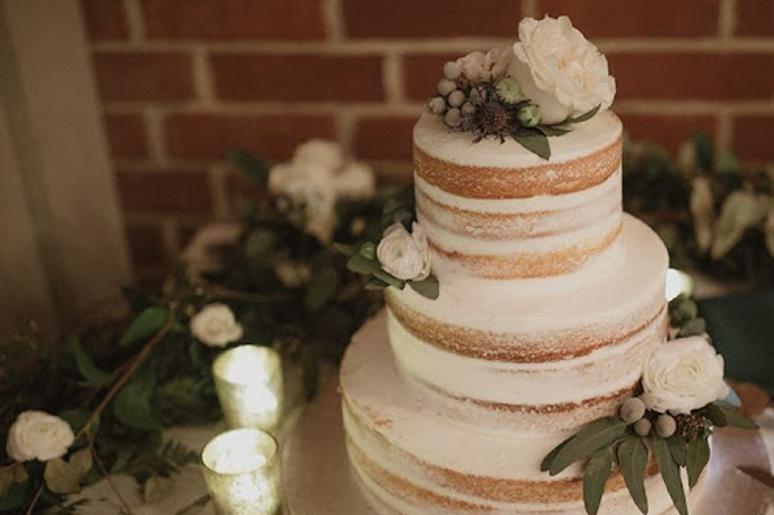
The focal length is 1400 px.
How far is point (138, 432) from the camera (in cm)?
113.6
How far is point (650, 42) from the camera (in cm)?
141.1
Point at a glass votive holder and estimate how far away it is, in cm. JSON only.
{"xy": [244, 480], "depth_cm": 101.7}
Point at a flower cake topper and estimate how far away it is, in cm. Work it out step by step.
Pixel: (526, 86)
Endpoints: (428, 109), (608, 65)
Apparent size = √((608 - 428)² + (109 - 65)²) = 185 px
True size ≈ 12.4 cm
Distance = focal length × true size / apparent size = 1400 × 12.4 / 185 = 93.8 cm
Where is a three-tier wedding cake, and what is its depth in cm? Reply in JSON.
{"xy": [514, 320], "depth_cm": 94.6}
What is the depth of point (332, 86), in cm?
146.7
